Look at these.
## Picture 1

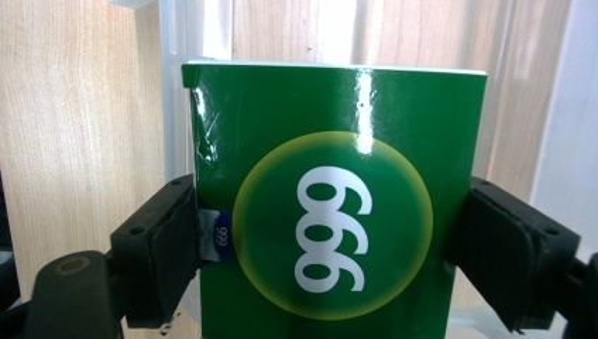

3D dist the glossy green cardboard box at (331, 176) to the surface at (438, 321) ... 5cm
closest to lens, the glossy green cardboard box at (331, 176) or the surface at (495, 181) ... the glossy green cardboard box at (331, 176)
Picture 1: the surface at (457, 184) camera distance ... 8cm
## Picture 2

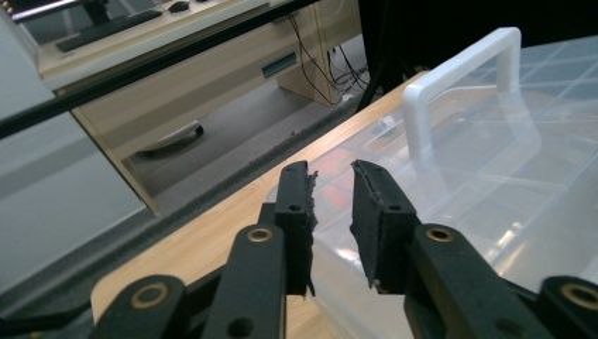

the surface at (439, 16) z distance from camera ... 116cm
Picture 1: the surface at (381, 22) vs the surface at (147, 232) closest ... the surface at (147, 232)
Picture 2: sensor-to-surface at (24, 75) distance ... 100cm
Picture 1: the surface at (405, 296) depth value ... 9cm
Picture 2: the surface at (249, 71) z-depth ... 150cm
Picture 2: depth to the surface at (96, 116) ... 120cm
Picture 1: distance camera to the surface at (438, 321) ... 9cm
